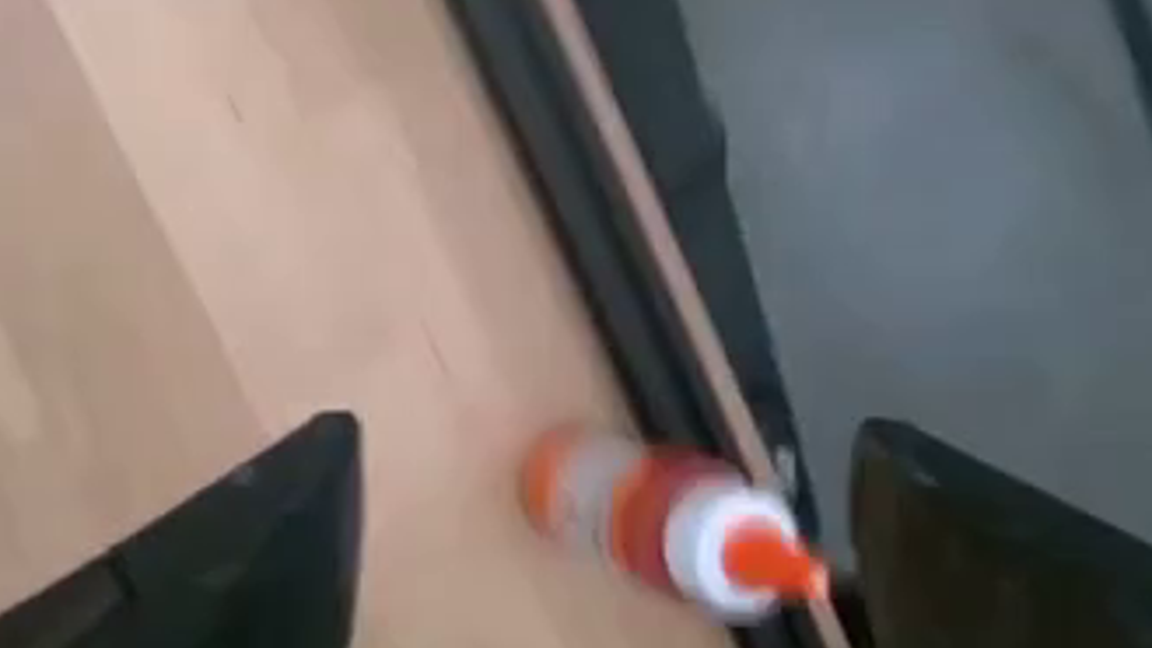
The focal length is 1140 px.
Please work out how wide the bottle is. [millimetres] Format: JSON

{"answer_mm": 33}

